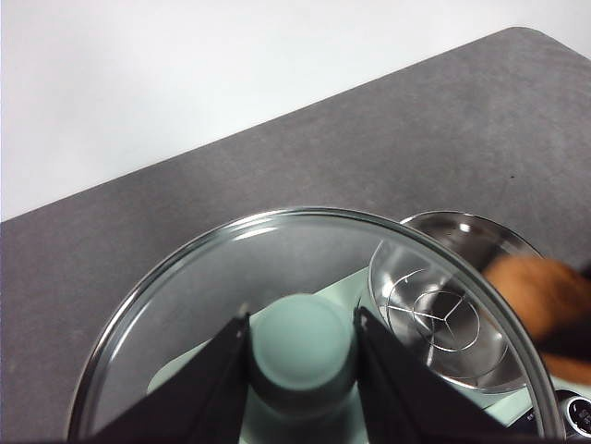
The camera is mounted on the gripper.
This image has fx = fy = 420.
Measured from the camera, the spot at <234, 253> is 18.0 centimeters away.
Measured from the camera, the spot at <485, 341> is 39.3 centimeters away.
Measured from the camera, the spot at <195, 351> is 16.3 centimeters away.
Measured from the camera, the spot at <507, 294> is 30.0 centimeters away.
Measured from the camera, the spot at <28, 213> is 54.7 centimeters away.
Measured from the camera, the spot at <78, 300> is 47.4 centimeters away.
